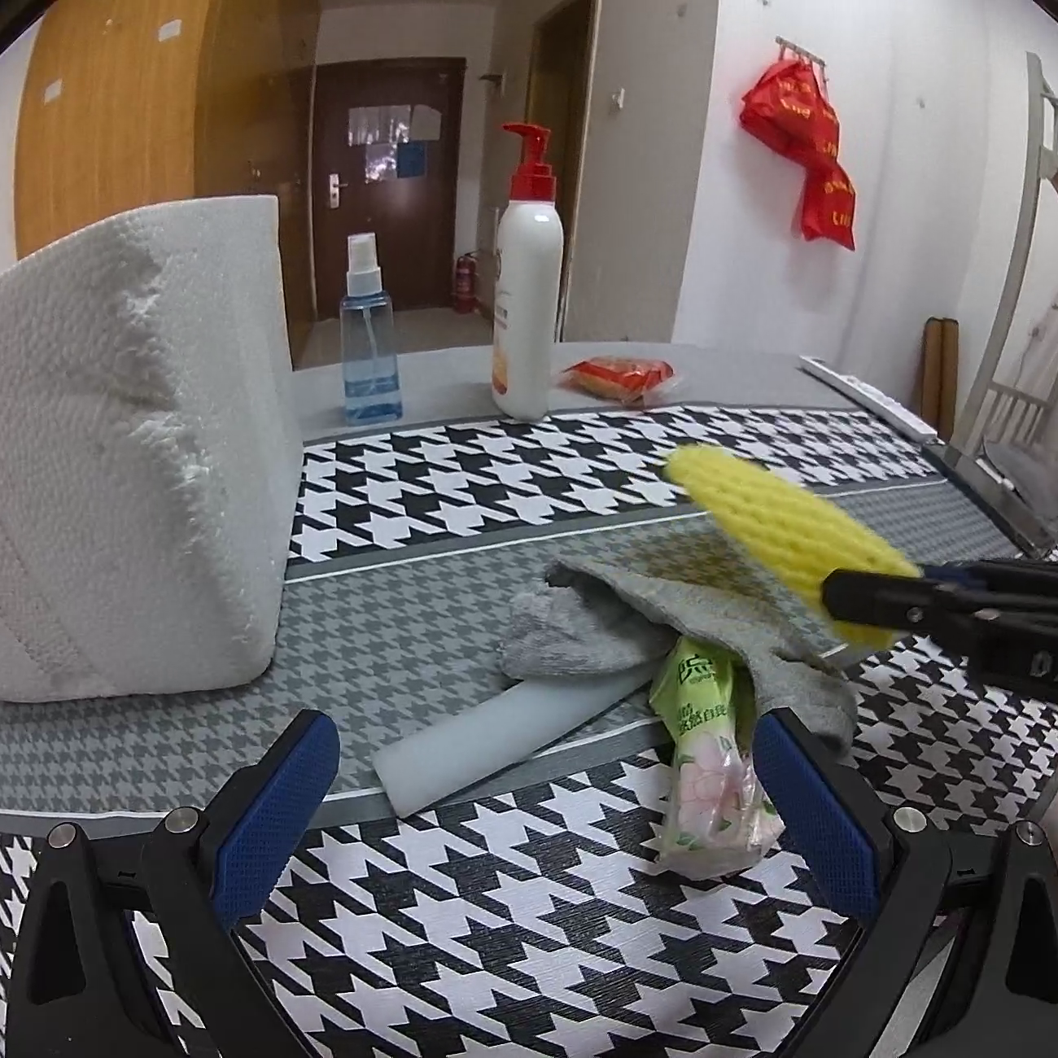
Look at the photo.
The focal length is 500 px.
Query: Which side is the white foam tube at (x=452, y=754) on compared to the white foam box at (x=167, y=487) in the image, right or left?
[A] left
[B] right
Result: [B]
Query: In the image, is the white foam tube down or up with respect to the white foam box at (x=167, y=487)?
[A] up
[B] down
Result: [B]
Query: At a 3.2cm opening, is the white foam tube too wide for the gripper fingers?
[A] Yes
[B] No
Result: [B]
